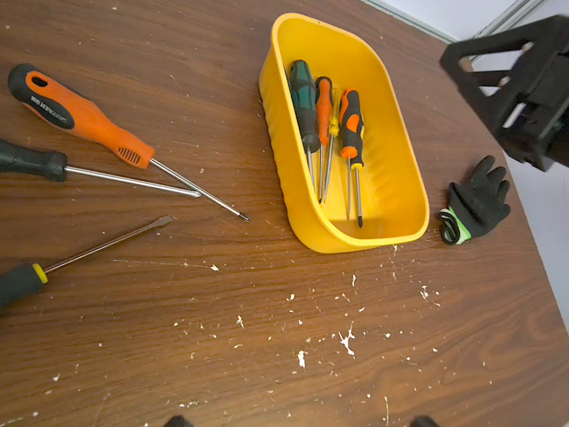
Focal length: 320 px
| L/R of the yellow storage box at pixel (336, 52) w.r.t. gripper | Right |
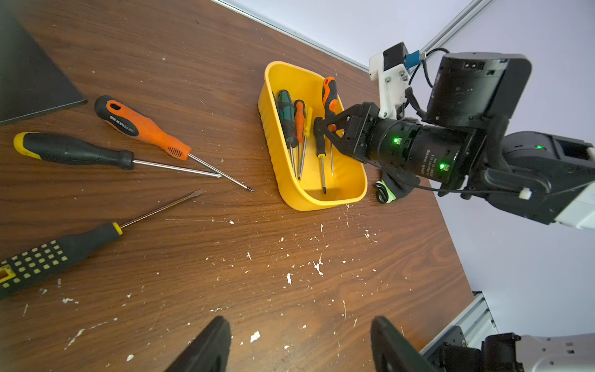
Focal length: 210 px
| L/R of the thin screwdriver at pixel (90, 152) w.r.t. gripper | Left |
